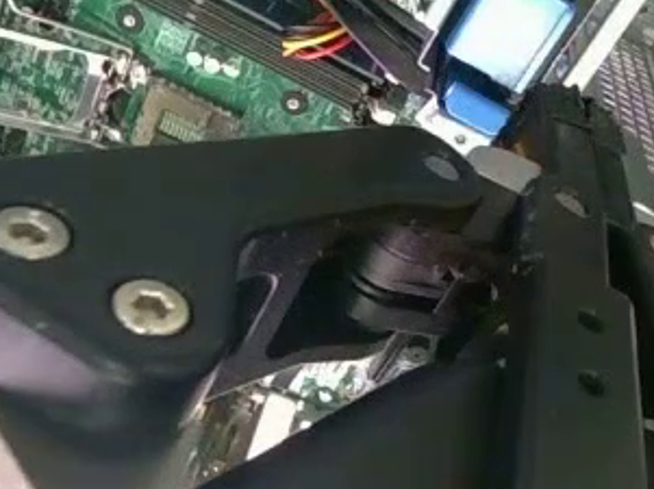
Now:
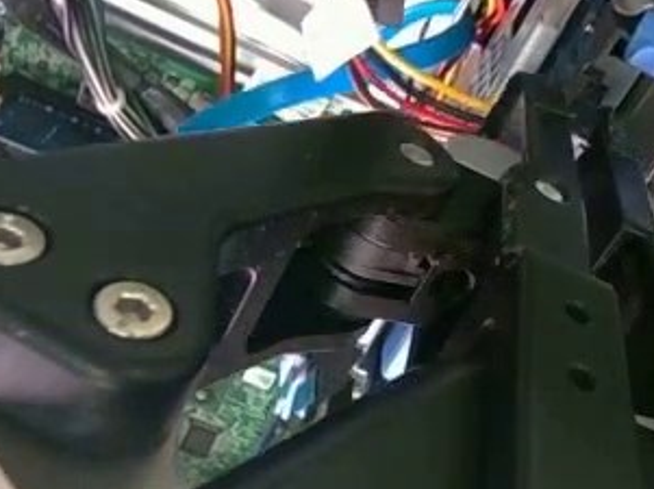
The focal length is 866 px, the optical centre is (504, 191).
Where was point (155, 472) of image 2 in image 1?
on the gripper
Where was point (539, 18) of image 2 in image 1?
out of view
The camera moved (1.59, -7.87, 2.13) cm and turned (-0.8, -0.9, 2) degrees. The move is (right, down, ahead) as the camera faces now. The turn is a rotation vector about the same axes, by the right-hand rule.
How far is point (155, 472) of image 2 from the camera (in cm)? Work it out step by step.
Same point in image 1: it moves with the camera, so can't triangulate
Estimated depth ~ 6.9 cm
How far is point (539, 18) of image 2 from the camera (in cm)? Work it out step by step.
Same point in image 1: out of view, so can't triangulate
Estimated depth ~ 16.1 cm
